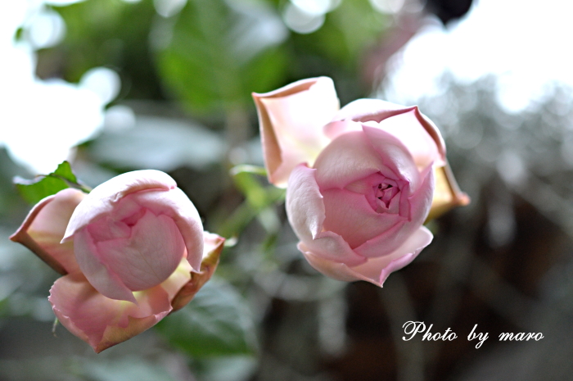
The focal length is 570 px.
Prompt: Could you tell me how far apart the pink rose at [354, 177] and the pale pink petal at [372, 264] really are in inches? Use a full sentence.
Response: The Euclidean distance from the pink rose at [354, 177] to the pale pink petal at [372, 264] measures 1.1 in.

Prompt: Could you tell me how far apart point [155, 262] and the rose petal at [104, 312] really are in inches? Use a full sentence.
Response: The Euclidean distance from point [155, 262] to the rose petal at [104, 312] measures 0.9 in.

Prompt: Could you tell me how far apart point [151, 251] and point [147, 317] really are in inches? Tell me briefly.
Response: The Euclidean distance from point [151, 251] to point [147, 317] measures 0.7 in.

